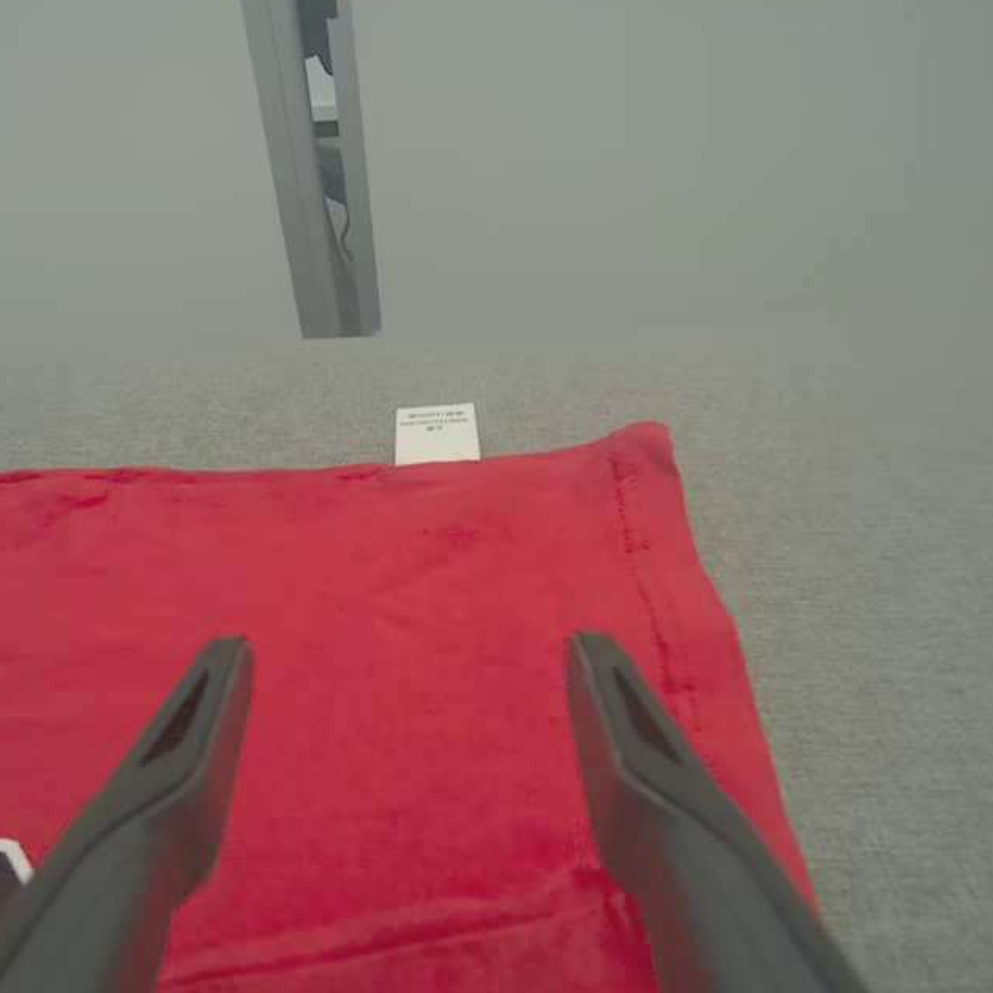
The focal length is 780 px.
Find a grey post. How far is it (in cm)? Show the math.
Location: (299, 149)
Opposite edges: (267, 151), (364, 141)
Apparent size = sqrt((364 - 267)^2 + (151 - 141)^2) = 98 px
True size ≈ 7.3 cm
Depth = focal length * true size / apparent size = 780 * 7.3 / 98 = 58.1 cm
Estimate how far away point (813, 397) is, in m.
0.272
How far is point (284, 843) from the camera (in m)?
0.144
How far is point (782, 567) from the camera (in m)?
0.199
